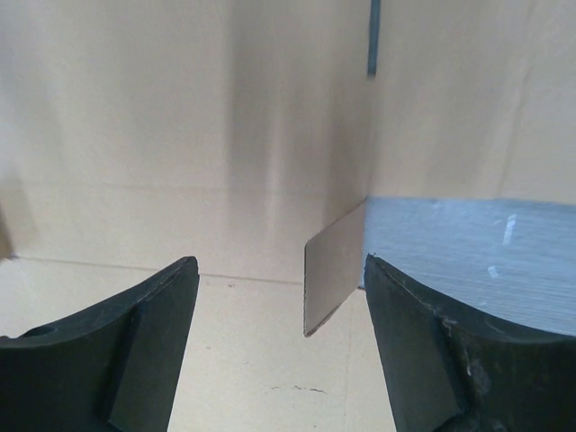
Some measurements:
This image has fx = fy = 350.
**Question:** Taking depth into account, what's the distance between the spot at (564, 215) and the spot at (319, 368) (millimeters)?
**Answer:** 179

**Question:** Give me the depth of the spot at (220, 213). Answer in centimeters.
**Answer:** 22

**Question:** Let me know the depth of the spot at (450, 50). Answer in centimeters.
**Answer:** 16

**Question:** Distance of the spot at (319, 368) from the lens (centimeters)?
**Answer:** 26

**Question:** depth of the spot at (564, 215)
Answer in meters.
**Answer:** 0.18

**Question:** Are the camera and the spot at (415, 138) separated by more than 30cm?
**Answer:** No.

